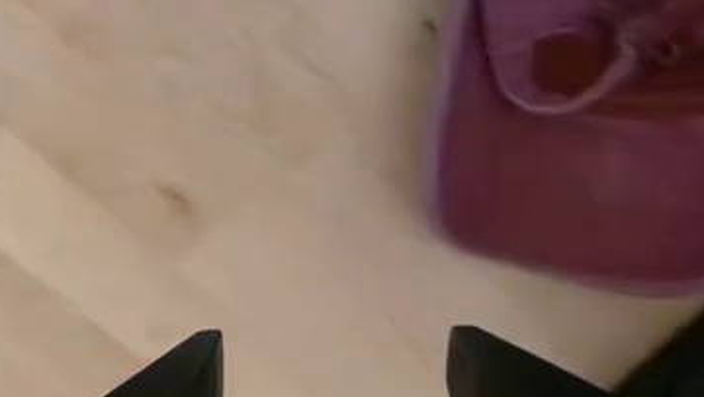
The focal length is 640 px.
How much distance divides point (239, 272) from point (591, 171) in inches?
6.53

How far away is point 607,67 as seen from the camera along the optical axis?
0.927 feet

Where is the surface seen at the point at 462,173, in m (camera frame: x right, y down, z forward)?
(0.048, -0.011, 0.289)

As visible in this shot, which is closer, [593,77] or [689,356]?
[593,77]

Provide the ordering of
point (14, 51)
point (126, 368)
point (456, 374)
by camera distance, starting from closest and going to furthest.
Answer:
point (456, 374)
point (14, 51)
point (126, 368)

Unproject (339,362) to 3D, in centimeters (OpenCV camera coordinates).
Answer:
(-0.7, 8.4, 31.8)

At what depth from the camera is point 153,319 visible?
0.972 feet

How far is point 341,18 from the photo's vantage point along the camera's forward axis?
0.913ft

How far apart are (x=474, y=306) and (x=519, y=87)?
11.0cm

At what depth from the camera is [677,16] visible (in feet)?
0.931

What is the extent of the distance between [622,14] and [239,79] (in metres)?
0.163

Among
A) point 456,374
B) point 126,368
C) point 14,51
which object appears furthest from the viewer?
point 126,368

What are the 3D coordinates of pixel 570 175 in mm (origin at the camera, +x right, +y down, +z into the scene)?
(95, -10, 294)

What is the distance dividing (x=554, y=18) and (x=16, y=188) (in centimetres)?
24.4

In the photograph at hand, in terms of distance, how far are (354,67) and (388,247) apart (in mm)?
86

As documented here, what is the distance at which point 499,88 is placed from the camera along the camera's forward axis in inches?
10.94

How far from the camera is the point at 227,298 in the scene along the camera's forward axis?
0.300 metres

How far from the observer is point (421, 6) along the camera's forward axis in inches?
11.14

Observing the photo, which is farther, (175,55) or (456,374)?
(175,55)

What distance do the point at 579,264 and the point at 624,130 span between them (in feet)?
0.203

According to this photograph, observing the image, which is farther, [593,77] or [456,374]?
[593,77]

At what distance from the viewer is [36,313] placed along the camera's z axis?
0.286 metres

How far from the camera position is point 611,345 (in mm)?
339
